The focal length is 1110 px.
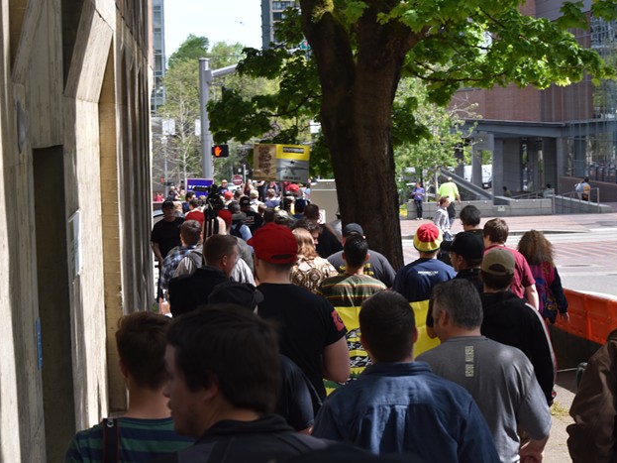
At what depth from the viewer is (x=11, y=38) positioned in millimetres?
5317

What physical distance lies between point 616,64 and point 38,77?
5902cm

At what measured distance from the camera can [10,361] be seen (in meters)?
4.86

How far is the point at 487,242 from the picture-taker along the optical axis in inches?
364

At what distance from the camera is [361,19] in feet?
46.1

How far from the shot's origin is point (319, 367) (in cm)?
573

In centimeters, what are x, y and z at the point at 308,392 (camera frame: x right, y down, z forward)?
(0, 70, 488)

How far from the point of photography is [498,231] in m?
9.12

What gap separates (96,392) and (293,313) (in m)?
3.94

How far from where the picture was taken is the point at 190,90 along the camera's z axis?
79151mm

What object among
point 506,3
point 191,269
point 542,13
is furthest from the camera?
point 542,13

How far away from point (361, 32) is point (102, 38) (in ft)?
17.3

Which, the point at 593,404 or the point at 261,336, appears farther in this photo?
the point at 593,404

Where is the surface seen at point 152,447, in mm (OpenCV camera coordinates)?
(-497, 686, 3537)

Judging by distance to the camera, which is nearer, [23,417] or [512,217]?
[23,417]

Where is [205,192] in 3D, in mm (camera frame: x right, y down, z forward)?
(-2961, -1110, 32009)

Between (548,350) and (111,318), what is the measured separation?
5650 millimetres

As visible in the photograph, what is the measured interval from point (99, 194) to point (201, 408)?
7.94 meters

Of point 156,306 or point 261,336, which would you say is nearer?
point 261,336

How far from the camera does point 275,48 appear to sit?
2017cm

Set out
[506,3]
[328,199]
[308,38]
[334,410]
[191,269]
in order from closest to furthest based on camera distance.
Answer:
[334,410], [191,269], [506,3], [308,38], [328,199]

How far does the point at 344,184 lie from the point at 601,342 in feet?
13.4

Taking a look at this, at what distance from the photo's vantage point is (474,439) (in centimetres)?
403
